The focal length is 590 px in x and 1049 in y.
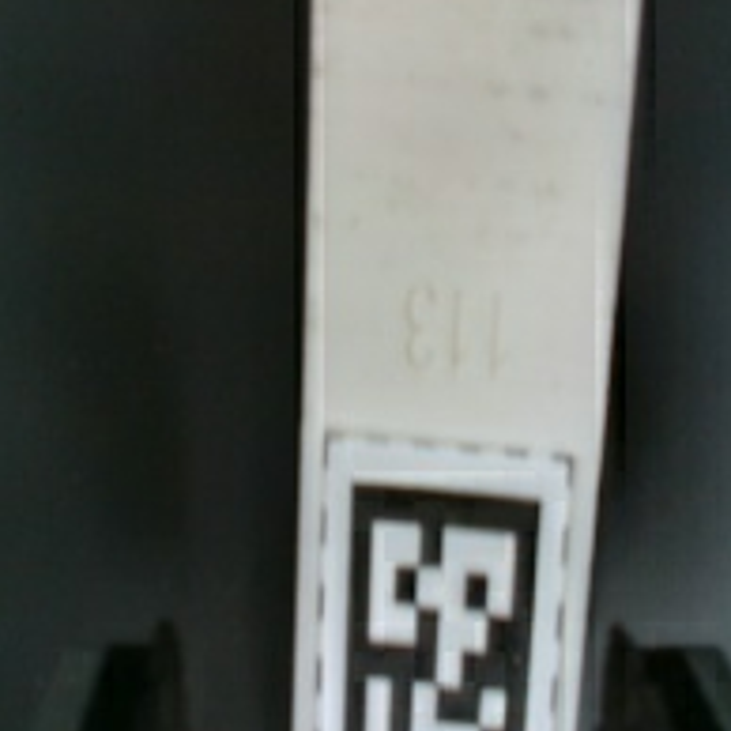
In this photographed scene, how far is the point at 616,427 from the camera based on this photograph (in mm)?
94

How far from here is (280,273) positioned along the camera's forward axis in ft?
0.295

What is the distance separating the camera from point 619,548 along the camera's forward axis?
0.096 metres

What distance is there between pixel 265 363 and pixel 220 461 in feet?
0.038

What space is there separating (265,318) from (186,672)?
3.6 cm

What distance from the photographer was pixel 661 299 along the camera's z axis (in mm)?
91

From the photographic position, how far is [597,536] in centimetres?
9.5

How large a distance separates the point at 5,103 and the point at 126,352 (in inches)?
1.02

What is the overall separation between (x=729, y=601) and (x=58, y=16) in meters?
0.114

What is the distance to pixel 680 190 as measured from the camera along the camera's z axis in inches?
3.52

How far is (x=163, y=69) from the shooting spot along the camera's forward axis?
0.283 feet

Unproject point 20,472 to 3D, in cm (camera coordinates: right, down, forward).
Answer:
(-5.4, 0.9, 9.3)

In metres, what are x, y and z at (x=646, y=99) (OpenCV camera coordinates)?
(0.041, -0.022, 0.088)

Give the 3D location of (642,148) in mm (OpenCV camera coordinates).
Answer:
(41, -18, 89)

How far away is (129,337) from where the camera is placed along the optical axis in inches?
3.56

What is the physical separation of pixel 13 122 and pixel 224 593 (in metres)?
0.050

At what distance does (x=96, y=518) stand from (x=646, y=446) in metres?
0.087

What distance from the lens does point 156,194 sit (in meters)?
0.088
